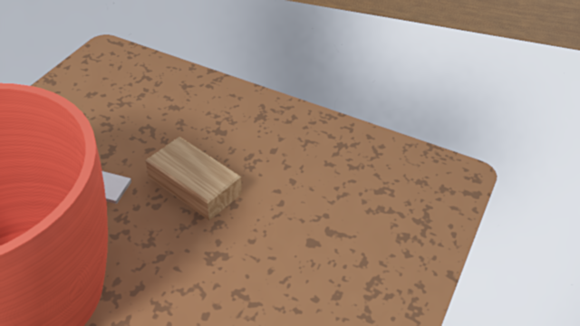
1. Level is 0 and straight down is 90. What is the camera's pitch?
45 deg.
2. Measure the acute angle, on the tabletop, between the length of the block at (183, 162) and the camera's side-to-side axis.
40 deg.
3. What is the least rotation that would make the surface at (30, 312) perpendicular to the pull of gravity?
82 deg.
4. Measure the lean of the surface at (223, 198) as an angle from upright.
0 deg.
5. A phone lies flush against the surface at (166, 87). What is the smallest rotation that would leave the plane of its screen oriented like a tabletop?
0 deg.
